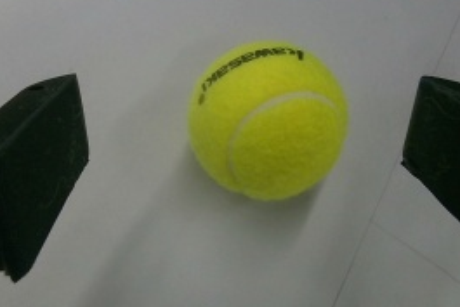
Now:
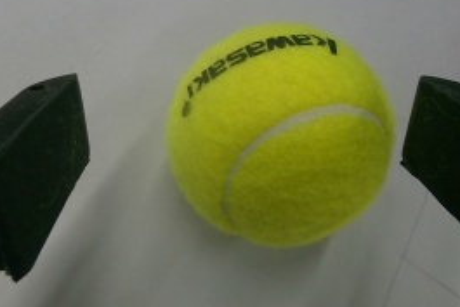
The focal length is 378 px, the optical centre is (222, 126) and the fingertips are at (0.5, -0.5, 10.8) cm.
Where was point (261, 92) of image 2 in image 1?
[251, 84]
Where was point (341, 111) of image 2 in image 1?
[304, 96]
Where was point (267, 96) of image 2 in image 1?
[254, 86]
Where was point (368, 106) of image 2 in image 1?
[324, 93]
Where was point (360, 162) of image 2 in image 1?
[318, 129]
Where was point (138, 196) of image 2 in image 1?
[163, 171]
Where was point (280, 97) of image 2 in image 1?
[263, 87]
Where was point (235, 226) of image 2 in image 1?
[235, 178]
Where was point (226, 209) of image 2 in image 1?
[229, 164]
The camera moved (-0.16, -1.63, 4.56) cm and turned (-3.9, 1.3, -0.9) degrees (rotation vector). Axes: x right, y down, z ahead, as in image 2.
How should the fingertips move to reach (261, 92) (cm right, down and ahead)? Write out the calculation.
Match in image 1: (251, 84)
Lens distortion: small
Corrected for the turn = (251, 84) rotated by (3.9, -1.3, 0.9) degrees = (243, 58)
Disparity in y = 58 − 92 = -34 px
Pixels from centre = 58 − 126 = -68 px
Depth = (focal length × move down − pixels from centre × move ahead) / disparity = (378 × (-1.63) − (-68) × 4.56) / (-34) = (-616.14 − (-310.08)) / (-34) = -306.06 / (-34) = 9.0 cm
Right of the camera = (x − centre x) × depth / focal length = (261 − 222) × 9.0 / 378 = 0.9 cm
Down from the camera = (y − centre y) × depth / focal length = (92 − 126) × 9.0 / 378 = -0.8 cm
From the fingertips = (right, down, depth) − fingertips = (0.9, -0.8, 9.0) − (0.5, -0.5, 10.8) = (0.4, -0.3, -1.8) cm
Between the fingers? yes
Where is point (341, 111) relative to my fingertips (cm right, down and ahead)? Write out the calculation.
Match in image 1: (304, 96)
Lens distortion: small
Corrected for the turn = (304, 96) rotated by (3.9, -1.3, 0.9) degrees = (296, 71)
Disparity in x = 296 − 341 = -45 px
Pixels from centre = 296 − 222 = 74 px
Depth = (focal length × move right − pixels from centre × move ahead) / disparity = (378 × (-0.16) − 74 × 4.56) / (-45) = (-60.48 − 337.44) / (-45) = -397.92 / (-45) = 8.8 cm
Right of the camera = (x − centre x) × depth / focal length = (341 − 222) × 8.8 / 378 = 2.8 cm
Down from the camera = (y − centre y) × depth / focal length = (111 − 126) × 8.8 / 378 = -0.3 cm
From the fingertips = (right, down, depth) − fingertips = (2.8, -0.3, 8.8) − (0.5, -0.5, 10.8) = (2.3, 0.2, -2.0) cm
Between the fingers? maybe
